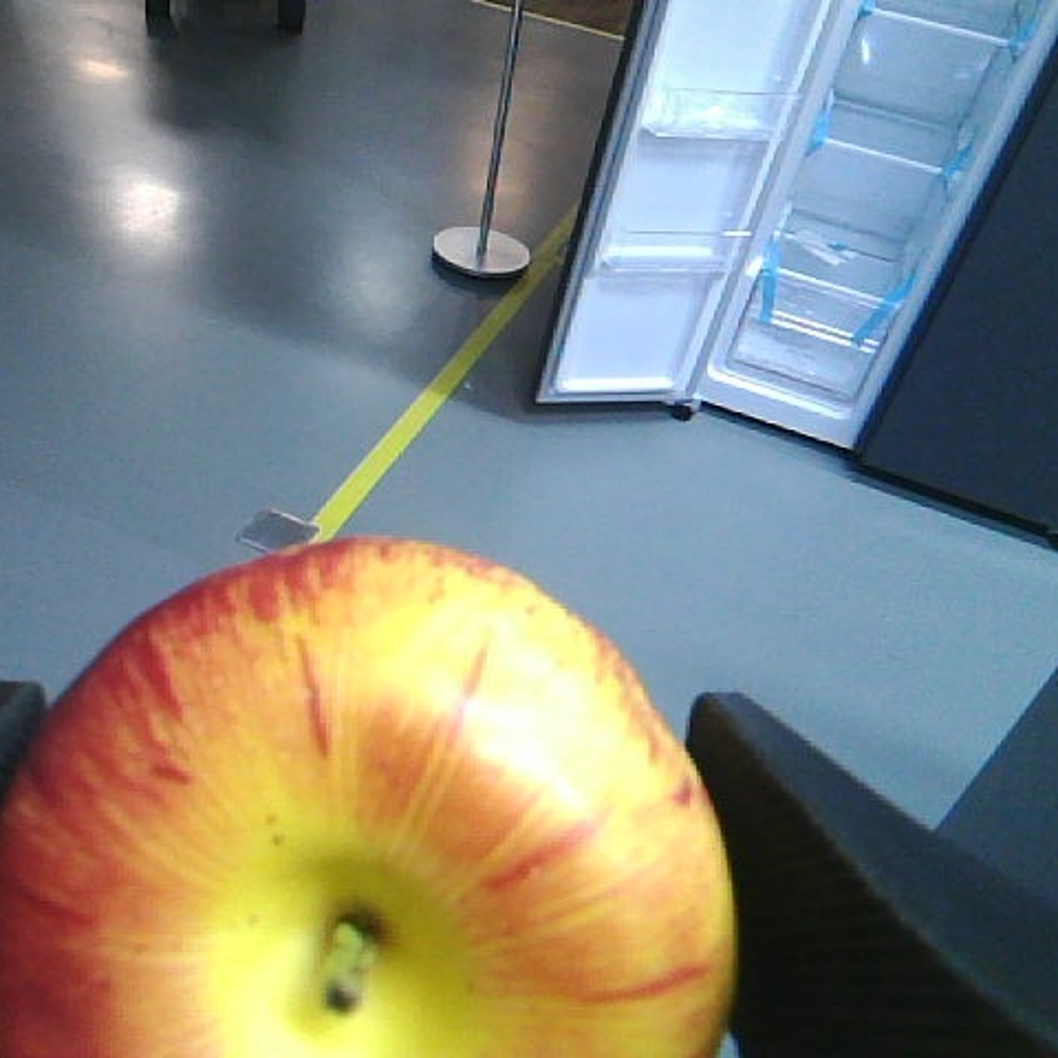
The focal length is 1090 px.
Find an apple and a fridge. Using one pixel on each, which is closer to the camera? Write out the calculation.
Apple: pixel (358, 805), depth ≈ 9.2 cm
Fridge: pixel (799, 153), depth ≈ 216.4 cm
Compare the depths: 9.2 < 216.4
Closer to the camera: apple
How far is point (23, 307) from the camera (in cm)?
253.6
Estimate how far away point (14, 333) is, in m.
2.445
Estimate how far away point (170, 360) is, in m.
2.438
